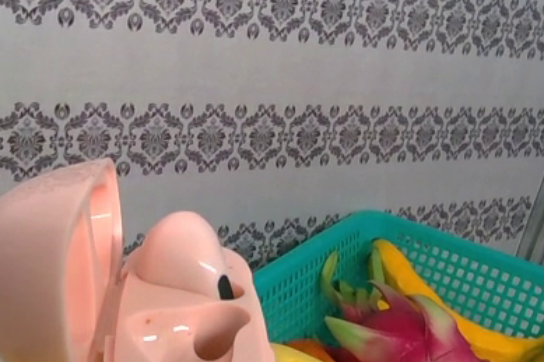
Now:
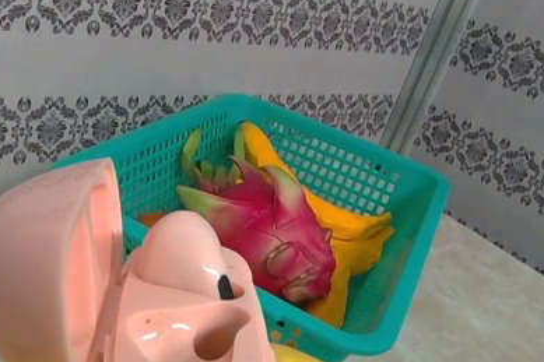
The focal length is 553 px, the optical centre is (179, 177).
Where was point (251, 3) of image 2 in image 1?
[377, 126]
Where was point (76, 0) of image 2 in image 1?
[218, 142]
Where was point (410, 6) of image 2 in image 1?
[540, 109]
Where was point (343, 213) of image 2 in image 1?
[495, 335]
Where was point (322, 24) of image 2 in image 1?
[449, 136]
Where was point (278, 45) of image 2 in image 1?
[406, 161]
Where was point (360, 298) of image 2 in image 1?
out of view
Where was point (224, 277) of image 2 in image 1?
on the gripper
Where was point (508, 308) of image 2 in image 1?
out of view
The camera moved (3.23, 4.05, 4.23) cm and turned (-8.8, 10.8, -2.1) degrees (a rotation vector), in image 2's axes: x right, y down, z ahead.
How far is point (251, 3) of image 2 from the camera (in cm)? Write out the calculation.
In image 1: (377, 126)
Lens distortion: small
Without the rotation = (377, 126) rotated by (8.8, -10.8, 2.1) degrees = (272, 48)
Disparity in y = 48 − 3 = 45 px
Pixels from centre = 48 − 177 = -129 px
Depth = (focal length × move down − pixels from centre × move ahead) / disparity = (553 × 4.05 − (-129) × 4.23) / 45 = (2239.65 − (-545.67)) / 45 = 2785.32 / 45 = 61.9 cm
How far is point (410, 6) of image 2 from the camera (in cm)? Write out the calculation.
In image 1: (540, 109)
Lens distortion: too large to triangulate
Estimated depth ≈ 76.3 cm
